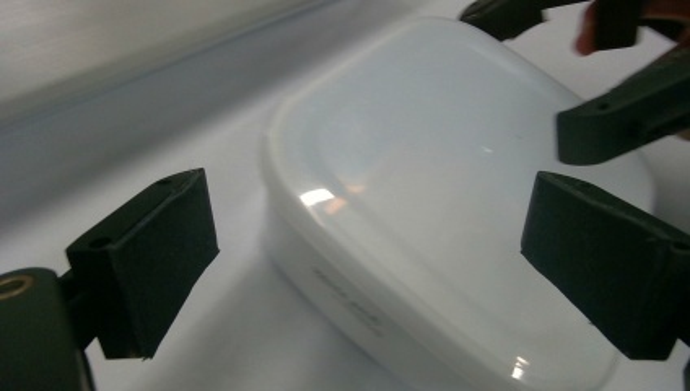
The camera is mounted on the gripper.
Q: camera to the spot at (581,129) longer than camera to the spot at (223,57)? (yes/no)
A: No.
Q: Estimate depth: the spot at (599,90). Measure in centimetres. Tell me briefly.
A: It's about 29.4 centimeters away.
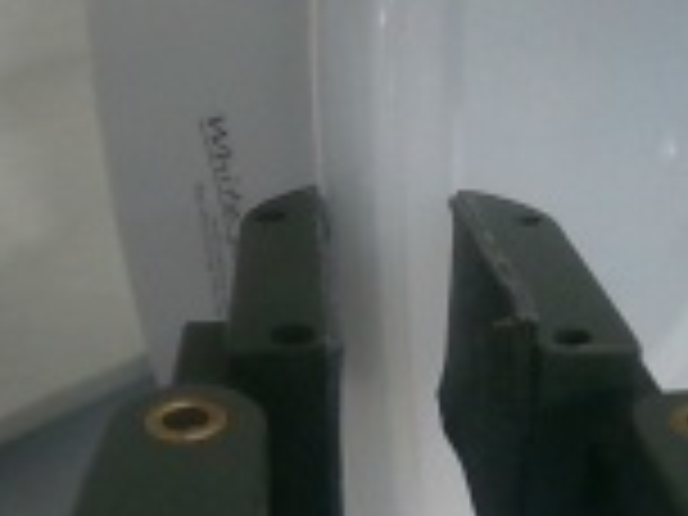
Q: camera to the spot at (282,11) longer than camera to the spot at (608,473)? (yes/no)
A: Yes.
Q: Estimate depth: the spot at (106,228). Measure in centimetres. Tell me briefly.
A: It's about 17.9 centimeters away.
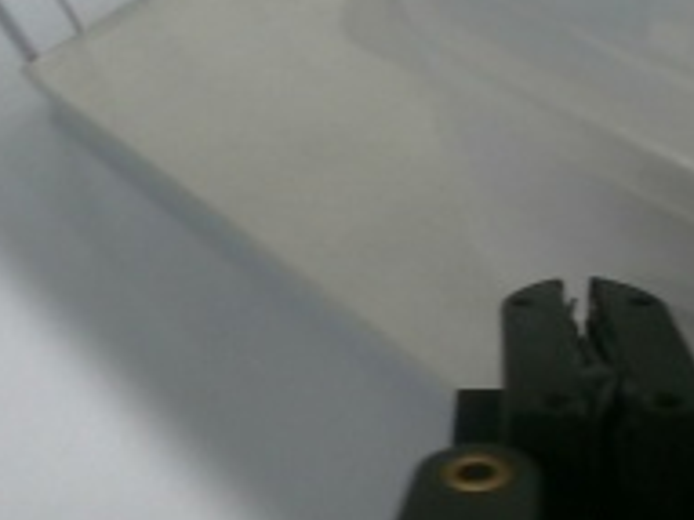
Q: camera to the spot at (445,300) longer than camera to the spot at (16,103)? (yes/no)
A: No.
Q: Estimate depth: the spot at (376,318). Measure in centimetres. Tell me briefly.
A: It's about 16.8 centimeters away.
